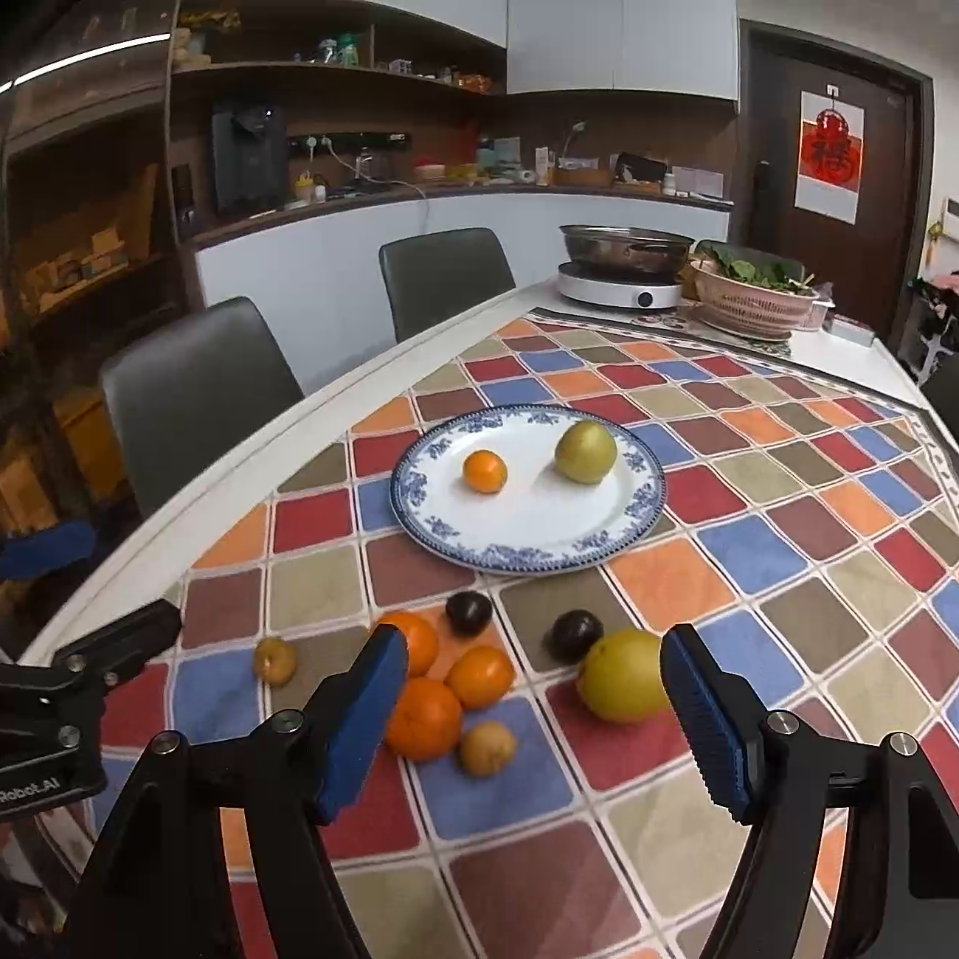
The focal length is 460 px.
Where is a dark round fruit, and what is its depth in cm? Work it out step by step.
Pixel: (468, 611)
Opposite edges: (469, 591), (469, 638)
Span in pixels = 638 - 591 = 47 px
Real span ≈ 2.7 cm
Depth = focal length × real span / span in pixels = 460 × 2.7 / 47 = 26.4 cm
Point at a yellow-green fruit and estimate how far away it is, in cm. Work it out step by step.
Pixel: (586, 451)
Opposite edges: (569, 478), (603, 426)
Span in pixels = √((603 - 569)² + (478 - 426)²) = 62 px
Real span ≈ 4.9 cm
Depth = focal length × real span / span in pixels = 460 × 4.9 / 62 = 36.4 cm
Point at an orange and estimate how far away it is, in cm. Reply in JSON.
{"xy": [423, 730], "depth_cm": 18.3}
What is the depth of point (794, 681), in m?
0.23
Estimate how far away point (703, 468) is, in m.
0.39
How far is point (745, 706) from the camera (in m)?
0.08
